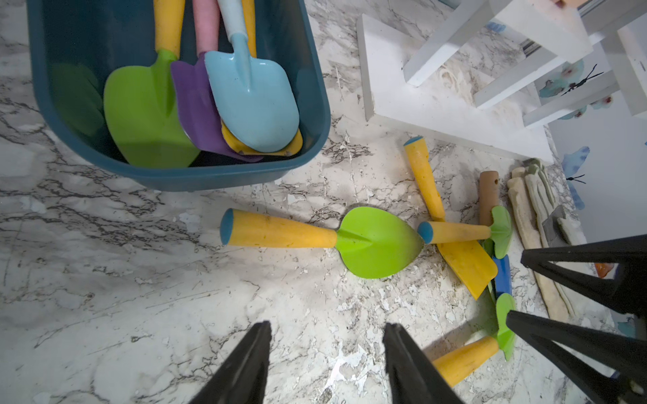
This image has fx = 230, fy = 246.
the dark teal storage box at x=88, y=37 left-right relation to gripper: left
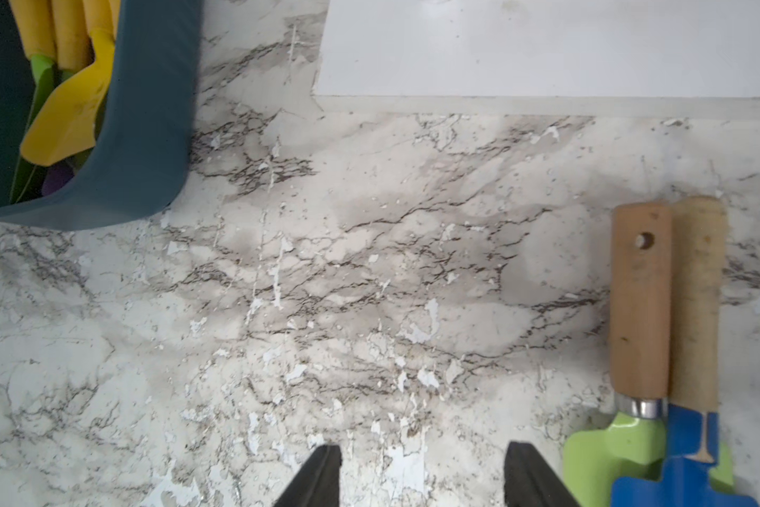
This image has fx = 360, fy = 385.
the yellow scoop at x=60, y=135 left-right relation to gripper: left
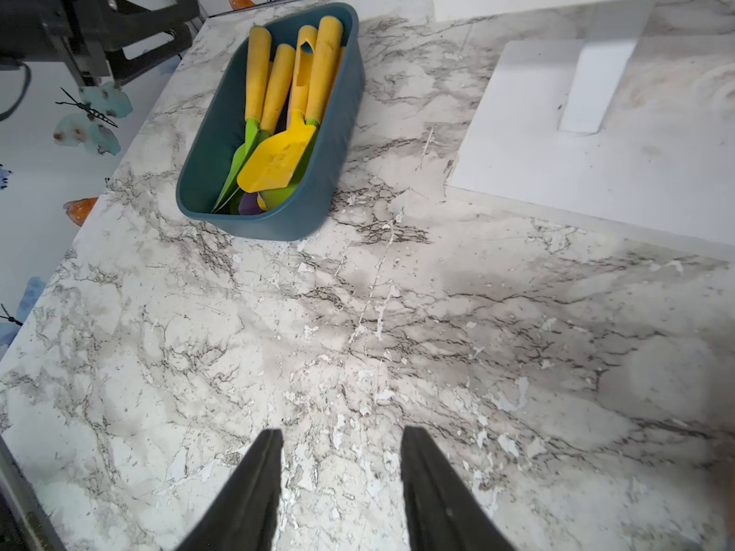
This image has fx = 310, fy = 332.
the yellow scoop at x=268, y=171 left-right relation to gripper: left
